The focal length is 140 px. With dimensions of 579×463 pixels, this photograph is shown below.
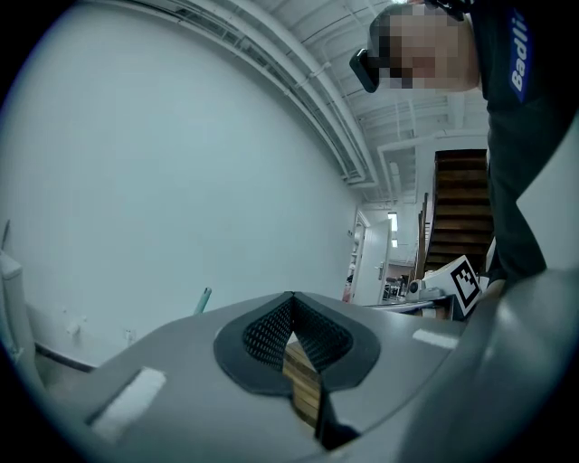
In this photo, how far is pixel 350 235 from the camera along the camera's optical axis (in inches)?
88.49

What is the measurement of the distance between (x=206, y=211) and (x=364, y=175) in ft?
6.496

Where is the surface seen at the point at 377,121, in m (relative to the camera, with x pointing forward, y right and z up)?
(1.192, 1.021, 1.265)

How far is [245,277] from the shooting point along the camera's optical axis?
88.2 cm

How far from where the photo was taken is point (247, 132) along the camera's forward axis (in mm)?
847

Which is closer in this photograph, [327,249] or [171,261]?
[171,261]

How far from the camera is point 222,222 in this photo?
0.768 m

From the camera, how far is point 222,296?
2.485 ft

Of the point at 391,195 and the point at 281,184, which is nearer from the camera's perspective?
the point at 281,184

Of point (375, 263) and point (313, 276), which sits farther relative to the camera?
point (375, 263)

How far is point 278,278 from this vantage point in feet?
3.590

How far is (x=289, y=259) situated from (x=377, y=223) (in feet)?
8.124

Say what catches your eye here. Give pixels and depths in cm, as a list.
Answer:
- teal stub (204, 299): 33.3 cm

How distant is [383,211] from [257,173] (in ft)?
9.783

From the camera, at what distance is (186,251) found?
0.623m

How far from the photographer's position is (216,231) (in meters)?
0.746

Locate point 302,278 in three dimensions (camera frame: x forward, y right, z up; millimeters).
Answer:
(1329, 120, -509)

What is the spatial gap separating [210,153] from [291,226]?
830mm
